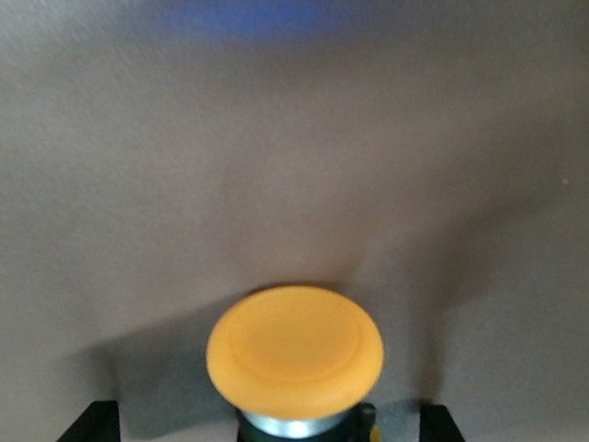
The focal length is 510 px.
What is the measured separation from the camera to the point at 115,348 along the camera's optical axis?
0.136 meters

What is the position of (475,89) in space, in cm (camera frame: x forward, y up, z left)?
(10.5, 2.7, -3.7)

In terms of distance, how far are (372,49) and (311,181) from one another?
31 mm

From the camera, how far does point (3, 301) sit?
131 mm

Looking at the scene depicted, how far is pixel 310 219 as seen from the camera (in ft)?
0.389

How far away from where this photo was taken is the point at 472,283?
124mm

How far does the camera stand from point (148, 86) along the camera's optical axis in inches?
4.20

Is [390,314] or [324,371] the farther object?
[390,314]

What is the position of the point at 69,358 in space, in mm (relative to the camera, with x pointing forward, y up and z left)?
(138, -37, 61)

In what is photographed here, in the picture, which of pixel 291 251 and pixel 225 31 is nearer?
pixel 225 31

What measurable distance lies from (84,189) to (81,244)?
15 millimetres

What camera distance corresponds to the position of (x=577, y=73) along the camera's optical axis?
0.102 m

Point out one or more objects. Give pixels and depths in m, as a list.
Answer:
- yellow-orange cap (295, 354): 0.108 m

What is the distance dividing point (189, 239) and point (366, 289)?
0.147ft

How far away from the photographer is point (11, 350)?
0.137m

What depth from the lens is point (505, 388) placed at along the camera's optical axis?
0.137 metres

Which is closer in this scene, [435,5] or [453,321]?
[435,5]

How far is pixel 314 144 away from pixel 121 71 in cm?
4.2
